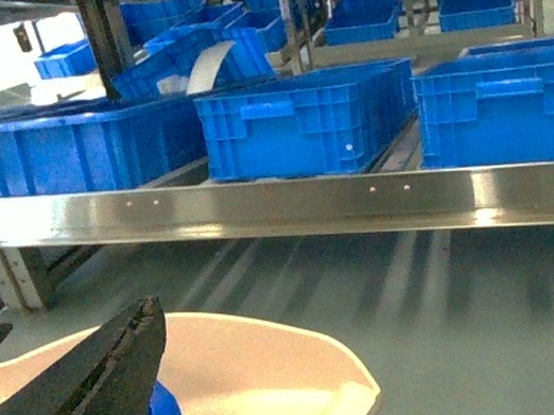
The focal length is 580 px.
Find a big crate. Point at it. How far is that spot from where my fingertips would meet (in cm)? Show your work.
Where the fingertips would meet: at (397, 322), depth: about 10.1 cm
Big crate: at (112, 146), depth: about 108.9 cm
Forward = object depth - fingertip depth = 108.9 - 10.1 = 98.8 cm
Right of the fingertips: about -45.2 cm
Down from the fingertips: about -10.8 cm
Straight-line distance = sqrt(forward^2 + right^2 + down^2) = sqrt(98.8^2 + (-45.2)^2 + (-10.8)^2) = 109.2 cm
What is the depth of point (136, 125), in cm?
112.5
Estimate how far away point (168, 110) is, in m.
1.23
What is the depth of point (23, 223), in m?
1.17
